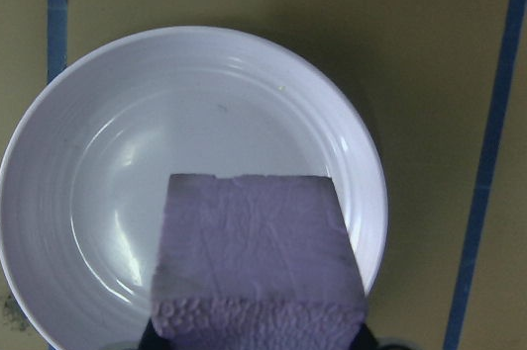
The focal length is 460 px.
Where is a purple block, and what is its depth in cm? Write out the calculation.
Location: (260, 302)
Endpoints: (154, 280), (361, 280)
Apparent size = 361 - 154 = 207 px
Physical size ≈ 5.4 cm
Depth = focal length * physical size / apparent size = 460 * 5.4 / 207 = 12.0 cm
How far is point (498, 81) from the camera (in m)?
0.25
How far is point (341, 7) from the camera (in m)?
0.24
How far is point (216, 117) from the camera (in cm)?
24.5
